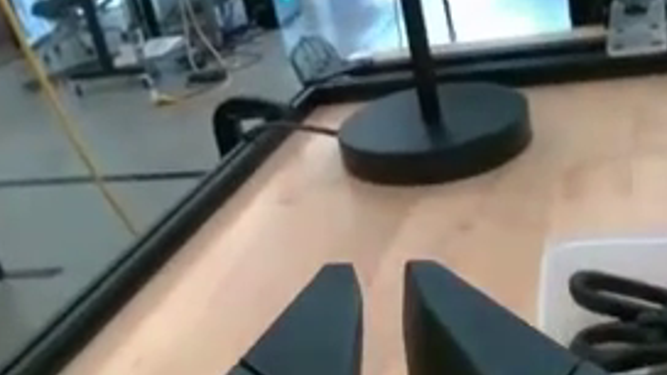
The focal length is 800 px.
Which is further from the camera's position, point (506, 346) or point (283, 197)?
point (283, 197)

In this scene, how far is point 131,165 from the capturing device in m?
3.378

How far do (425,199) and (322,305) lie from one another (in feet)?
1.576

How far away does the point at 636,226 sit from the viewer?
478 mm

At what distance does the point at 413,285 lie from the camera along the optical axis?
0.332 ft

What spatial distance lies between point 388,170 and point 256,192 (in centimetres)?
11.4

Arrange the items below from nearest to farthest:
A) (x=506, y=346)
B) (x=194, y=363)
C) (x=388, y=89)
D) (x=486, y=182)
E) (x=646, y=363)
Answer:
1. (x=506, y=346)
2. (x=646, y=363)
3. (x=194, y=363)
4. (x=486, y=182)
5. (x=388, y=89)

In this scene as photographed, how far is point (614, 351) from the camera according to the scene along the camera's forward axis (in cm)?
35.5

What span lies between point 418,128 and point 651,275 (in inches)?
10.13

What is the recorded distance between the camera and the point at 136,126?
151.89 inches

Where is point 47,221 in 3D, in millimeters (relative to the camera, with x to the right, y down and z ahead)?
(-1111, 132, 3045)

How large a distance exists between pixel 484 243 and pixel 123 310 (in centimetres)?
23.3

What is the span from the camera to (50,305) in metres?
2.453

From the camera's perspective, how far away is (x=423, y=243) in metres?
0.512

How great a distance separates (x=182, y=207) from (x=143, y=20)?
4085mm

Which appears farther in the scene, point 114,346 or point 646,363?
point 114,346

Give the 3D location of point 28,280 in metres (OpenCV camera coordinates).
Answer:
(-1.030, 0.313, 2.646)

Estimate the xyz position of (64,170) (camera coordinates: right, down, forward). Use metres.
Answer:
(-1.193, -0.077, 3.474)

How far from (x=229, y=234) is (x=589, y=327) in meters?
0.285

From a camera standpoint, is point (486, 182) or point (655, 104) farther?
point (655, 104)

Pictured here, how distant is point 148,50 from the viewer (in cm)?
430.8

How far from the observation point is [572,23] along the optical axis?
1142mm

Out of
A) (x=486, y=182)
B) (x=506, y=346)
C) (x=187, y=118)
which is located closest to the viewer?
(x=506, y=346)
